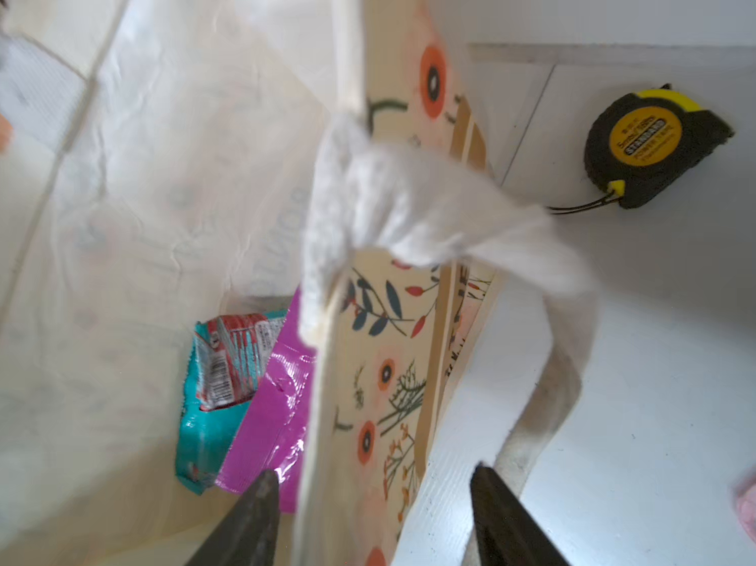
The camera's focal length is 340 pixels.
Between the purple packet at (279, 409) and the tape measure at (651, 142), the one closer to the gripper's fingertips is the purple packet.
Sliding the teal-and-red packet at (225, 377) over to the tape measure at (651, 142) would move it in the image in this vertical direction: up.
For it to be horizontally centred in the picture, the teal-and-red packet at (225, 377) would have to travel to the right.
